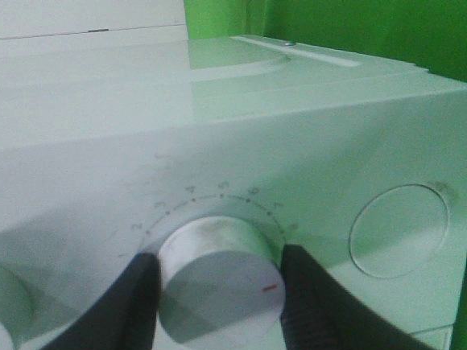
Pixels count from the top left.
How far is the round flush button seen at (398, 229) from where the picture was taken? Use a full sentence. Seen from the camera, the round flush button seen at (398, 229) lies at a depth of 5.0 in.
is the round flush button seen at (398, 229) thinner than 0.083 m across yep
